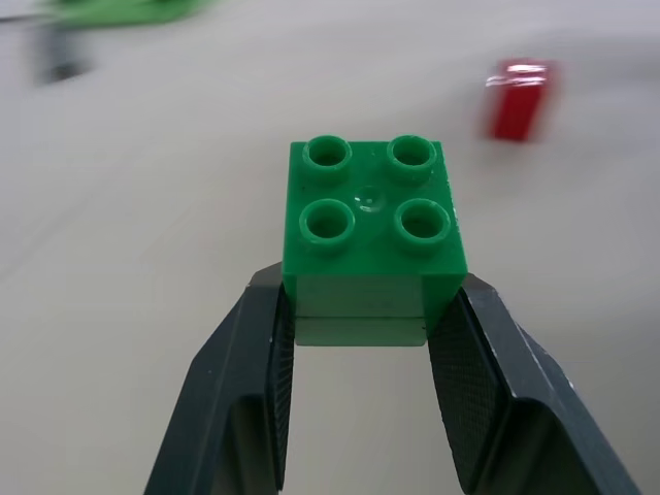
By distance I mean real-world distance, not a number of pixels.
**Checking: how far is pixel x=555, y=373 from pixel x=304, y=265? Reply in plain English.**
It comes to 4.4 centimeters.

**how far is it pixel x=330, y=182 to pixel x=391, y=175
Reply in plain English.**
That's roughly 1.3 centimeters.

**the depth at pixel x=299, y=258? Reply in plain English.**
I'd estimate 7.6 centimeters.

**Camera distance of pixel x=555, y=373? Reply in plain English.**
Approximately 6.2 centimeters.

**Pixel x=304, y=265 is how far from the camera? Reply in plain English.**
Approximately 7.5 centimeters.

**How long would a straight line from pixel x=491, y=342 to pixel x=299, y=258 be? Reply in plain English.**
The distance is about 3.6 centimeters.

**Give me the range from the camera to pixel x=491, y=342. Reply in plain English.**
I'd estimate 6.6 centimeters.

